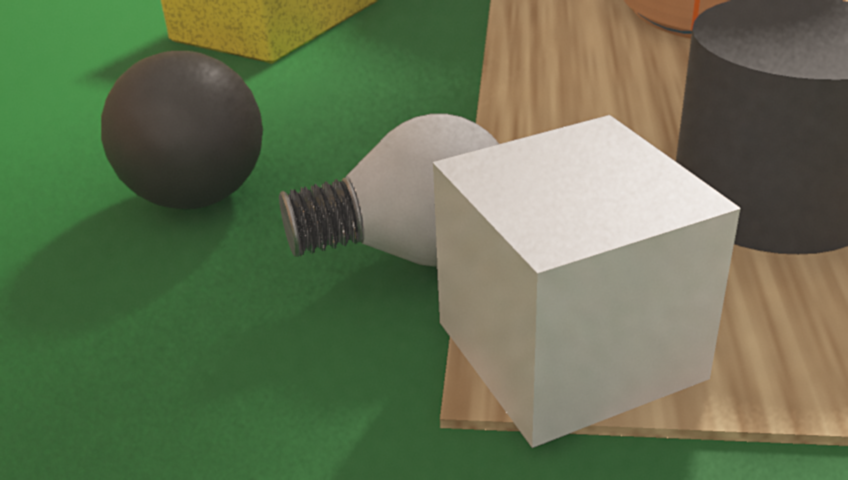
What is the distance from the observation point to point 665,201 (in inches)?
7.04

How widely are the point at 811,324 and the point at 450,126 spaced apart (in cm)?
9.6

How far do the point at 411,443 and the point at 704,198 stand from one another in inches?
3.05

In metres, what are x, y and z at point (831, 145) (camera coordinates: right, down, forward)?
(0.096, -0.022, 0.218)

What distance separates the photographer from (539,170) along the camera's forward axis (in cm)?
19.1

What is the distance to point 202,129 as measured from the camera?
0.245 meters

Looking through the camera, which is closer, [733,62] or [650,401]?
[650,401]

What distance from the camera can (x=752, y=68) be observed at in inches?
8.48

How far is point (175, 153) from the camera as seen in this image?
0.245 meters

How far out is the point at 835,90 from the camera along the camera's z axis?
0.210 m

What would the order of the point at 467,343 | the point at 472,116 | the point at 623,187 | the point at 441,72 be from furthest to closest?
the point at 441,72 → the point at 472,116 → the point at 467,343 → the point at 623,187

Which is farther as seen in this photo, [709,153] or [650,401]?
[709,153]

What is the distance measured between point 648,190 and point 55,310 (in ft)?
0.495

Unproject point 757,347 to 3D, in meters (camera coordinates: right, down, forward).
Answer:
(0.075, 0.024, 0.208)

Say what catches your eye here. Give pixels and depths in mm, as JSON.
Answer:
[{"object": "cube", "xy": [580, 273], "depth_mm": 167}]

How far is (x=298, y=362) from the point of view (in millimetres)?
215

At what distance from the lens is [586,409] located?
188mm

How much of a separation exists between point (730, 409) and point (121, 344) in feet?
0.463
